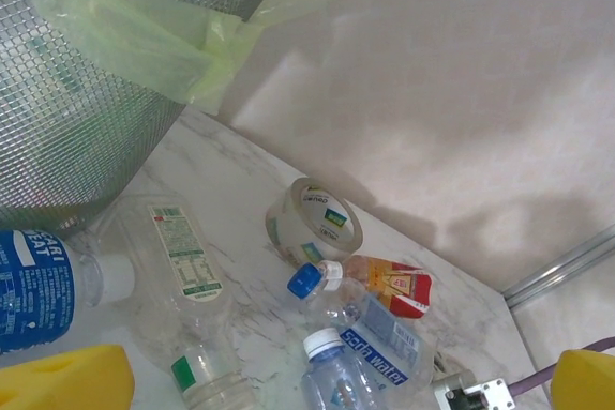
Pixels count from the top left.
Making a two-panel strip of the white-label bottle at (x=183, y=294) and the red-label bottle at (x=394, y=288) arranged as they are in the photo, which panel goes on the left, the white-label bottle at (x=183, y=294) or the red-label bottle at (x=394, y=288)? Answer: the white-label bottle
If someone behind the camera can't find the red-label bottle at (x=394, y=288), should I say check to the right or left of the white-label bottle at (x=183, y=294)? Answer: right
